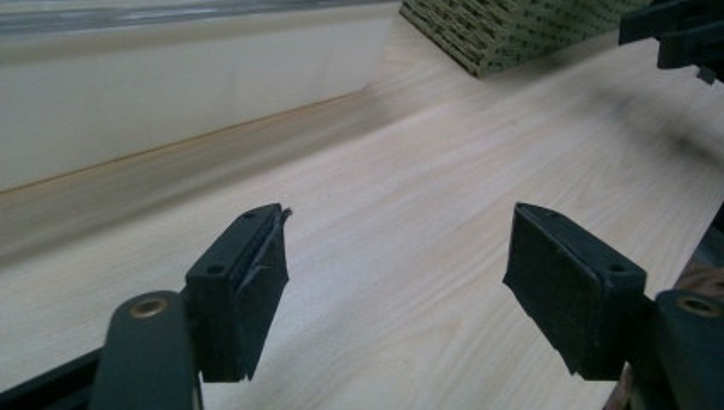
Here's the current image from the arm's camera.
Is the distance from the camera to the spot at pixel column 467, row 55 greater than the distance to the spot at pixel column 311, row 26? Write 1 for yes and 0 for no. 1
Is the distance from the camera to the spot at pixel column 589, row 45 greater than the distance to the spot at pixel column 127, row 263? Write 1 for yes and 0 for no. 1
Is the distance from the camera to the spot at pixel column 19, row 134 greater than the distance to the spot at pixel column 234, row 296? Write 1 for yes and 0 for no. 1
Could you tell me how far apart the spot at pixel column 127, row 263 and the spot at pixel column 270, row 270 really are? 0.100 meters
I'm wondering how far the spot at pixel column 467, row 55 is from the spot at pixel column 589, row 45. 0.216 meters
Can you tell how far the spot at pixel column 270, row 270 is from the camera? 0.089 meters
